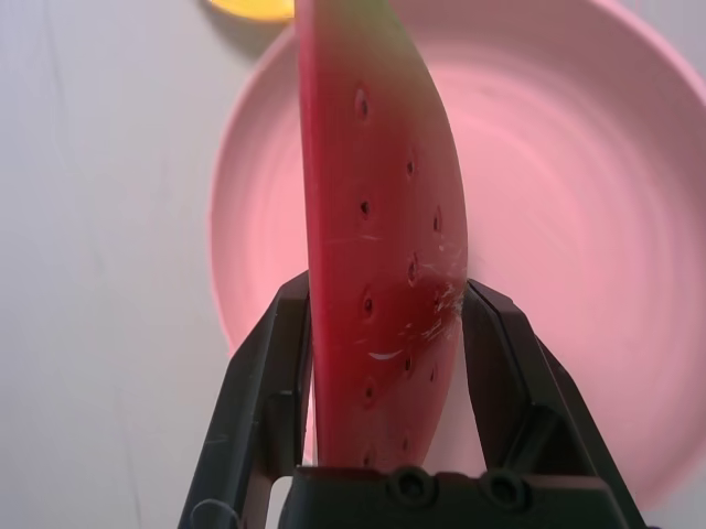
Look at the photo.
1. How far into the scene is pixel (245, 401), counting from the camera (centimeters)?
Roughly 7.9 cm.
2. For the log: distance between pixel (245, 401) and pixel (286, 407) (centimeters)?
Roughly 0.7 cm.
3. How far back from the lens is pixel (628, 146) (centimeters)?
Roughly 12.3 cm.
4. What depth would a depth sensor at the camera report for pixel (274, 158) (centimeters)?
Roughly 18.9 cm.
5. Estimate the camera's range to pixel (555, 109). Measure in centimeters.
Roughly 13.2 cm.
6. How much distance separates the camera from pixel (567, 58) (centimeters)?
Roughly 12.6 cm.
